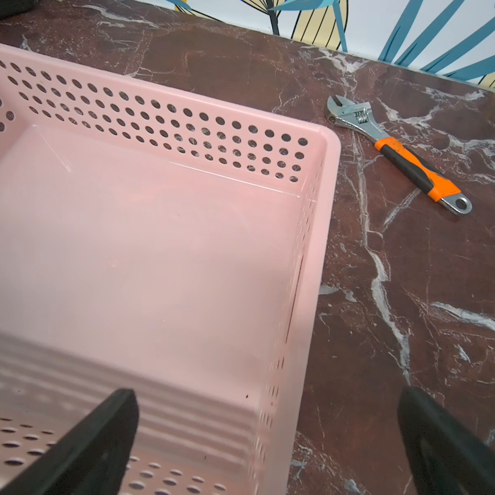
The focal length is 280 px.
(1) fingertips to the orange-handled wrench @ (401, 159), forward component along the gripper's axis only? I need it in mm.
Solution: That'd be 263 mm.
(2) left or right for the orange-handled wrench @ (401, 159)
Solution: The answer is right.
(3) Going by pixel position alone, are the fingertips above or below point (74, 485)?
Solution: In the photo, the fingertips are above point (74, 485).
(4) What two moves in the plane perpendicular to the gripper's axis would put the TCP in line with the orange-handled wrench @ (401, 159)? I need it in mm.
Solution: Move 150 mm right and 26 mm up.
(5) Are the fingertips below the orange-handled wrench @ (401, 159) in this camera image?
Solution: Yes.
